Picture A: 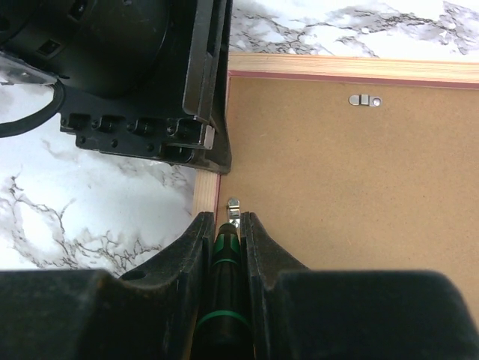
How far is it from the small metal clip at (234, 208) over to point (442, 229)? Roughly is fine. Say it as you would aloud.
fourteen centimetres
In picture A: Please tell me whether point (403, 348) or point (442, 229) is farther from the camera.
point (442, 229)
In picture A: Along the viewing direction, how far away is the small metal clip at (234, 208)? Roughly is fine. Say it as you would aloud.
twenty-one centimetres
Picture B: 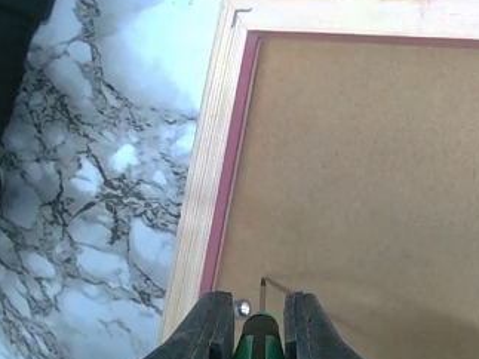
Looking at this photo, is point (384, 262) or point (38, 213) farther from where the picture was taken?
point (38, 213)
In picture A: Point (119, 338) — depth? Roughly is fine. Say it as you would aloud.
four centimetres
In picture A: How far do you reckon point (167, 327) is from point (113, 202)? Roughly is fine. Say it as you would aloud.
nineteen centimetres
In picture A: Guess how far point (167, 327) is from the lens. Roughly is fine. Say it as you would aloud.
six centimetres
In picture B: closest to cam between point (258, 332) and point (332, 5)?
point (258, 332)
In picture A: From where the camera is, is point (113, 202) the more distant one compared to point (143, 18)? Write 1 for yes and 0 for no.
1
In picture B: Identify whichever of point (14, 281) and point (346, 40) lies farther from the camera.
point (14, 281)
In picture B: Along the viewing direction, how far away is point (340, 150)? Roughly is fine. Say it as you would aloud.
twenty-one centimetres
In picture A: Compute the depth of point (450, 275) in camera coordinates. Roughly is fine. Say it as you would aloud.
nineteen centimetres
